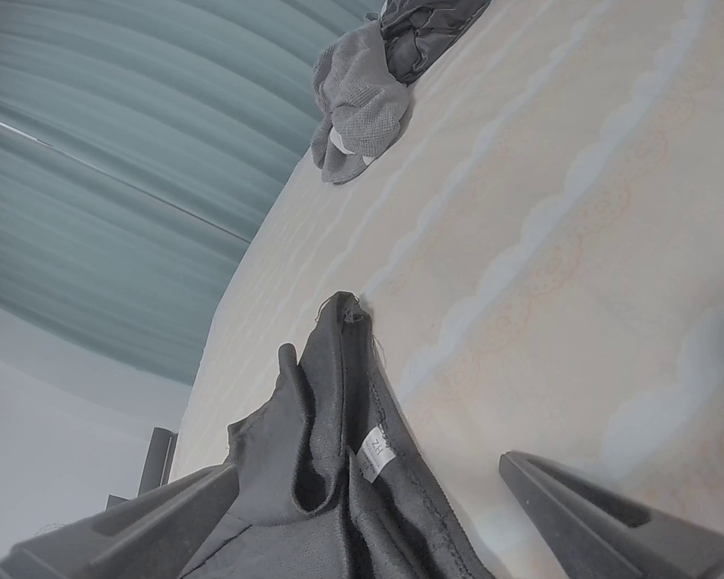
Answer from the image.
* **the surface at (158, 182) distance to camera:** 136.4 cm
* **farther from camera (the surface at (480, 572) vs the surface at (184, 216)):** The surface at (184, 216)
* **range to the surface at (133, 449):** 184.6 cm
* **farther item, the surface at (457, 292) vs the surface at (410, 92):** The surface at (410, 92)
